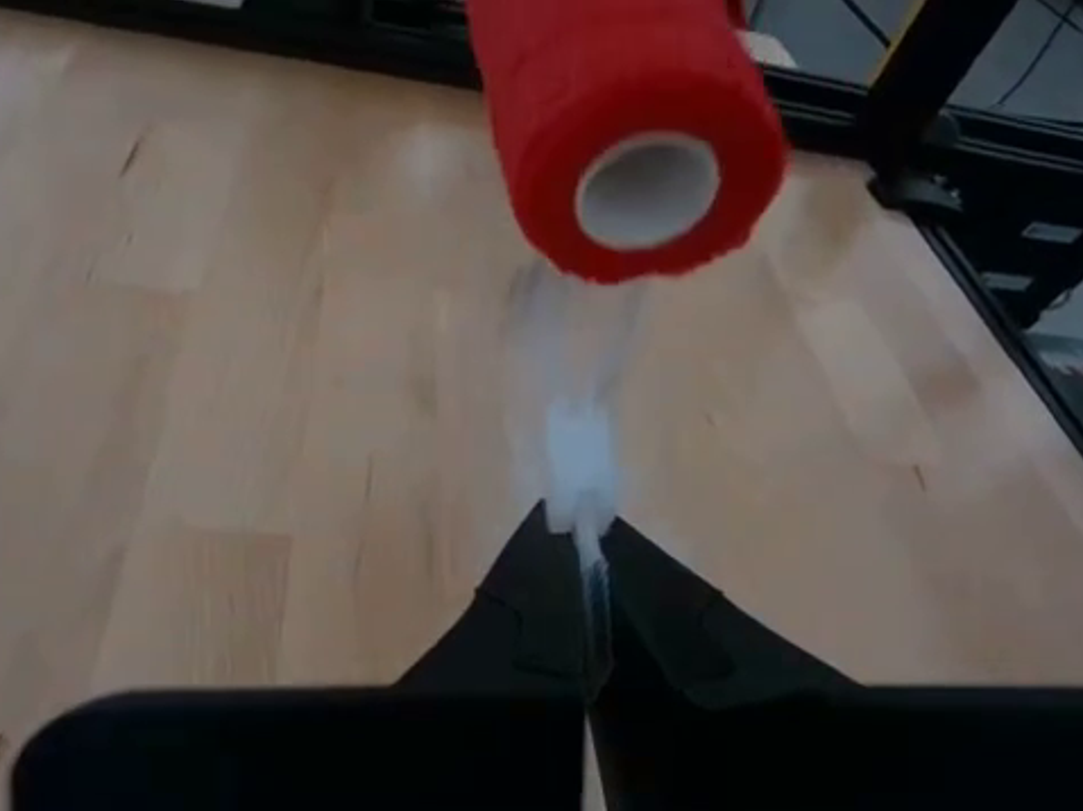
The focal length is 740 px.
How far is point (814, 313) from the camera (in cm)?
35.0
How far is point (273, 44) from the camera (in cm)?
38.8
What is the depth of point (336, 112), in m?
0.371
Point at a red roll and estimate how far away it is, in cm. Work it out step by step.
Pixel: (633, 116)
Endpoints: (499, 152), (764, 91)
Apparent size = sqrt((764 - 499)^2 + (152 - 91)^2) = 272 px
True size ≈ 3.7 cm
Distance from the camera = focal length * true size / apparent size = 740 * 3.7 / 272 = 10.1 cm
